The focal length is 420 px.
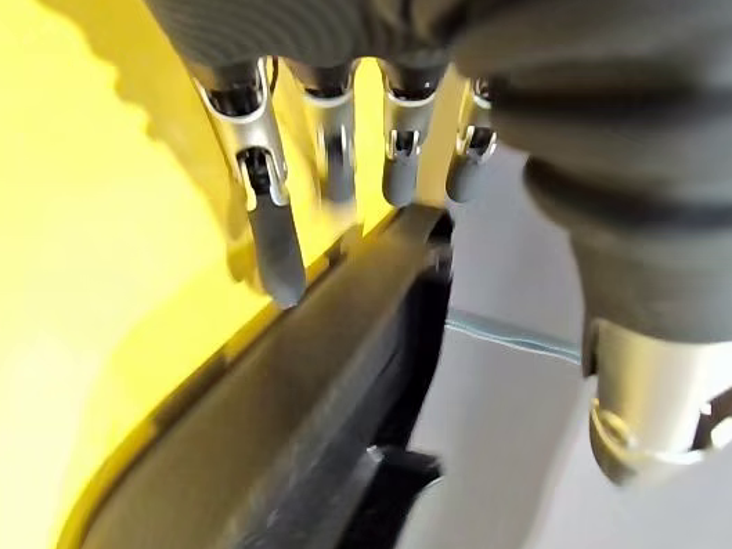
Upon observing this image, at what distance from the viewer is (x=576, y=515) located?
59.7 centimetres

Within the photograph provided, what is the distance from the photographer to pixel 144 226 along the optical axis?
0.09 meters

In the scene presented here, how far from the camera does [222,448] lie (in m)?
0.10

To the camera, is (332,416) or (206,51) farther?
(332,416)

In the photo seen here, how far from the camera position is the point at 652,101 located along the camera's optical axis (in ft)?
0.14

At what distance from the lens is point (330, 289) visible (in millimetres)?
158

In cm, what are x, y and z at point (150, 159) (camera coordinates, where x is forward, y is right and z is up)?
(8.7, -4.3, 2.3)

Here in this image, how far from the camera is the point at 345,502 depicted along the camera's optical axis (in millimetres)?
128

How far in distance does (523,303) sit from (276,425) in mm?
502

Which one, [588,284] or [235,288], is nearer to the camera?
[588,284]

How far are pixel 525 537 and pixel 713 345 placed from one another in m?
0.73

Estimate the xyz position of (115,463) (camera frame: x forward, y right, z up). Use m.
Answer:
(0.091, -0.054, -0.041)

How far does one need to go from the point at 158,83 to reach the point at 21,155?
2.5cm

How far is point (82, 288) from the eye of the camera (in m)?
0.08

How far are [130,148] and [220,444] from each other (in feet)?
0.23

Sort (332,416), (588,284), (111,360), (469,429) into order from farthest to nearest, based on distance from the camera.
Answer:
(469,429) > (332,416) > (111,360) > (588,284)

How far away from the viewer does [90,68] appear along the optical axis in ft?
0.25

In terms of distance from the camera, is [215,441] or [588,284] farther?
[215,441]

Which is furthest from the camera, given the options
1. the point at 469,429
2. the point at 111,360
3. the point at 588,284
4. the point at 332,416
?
the point at 469,429

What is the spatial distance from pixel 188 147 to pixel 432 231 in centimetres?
13.0

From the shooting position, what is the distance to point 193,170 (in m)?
0.09

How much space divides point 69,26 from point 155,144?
2.1cm

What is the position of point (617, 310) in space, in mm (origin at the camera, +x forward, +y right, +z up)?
(60, 38, -5)
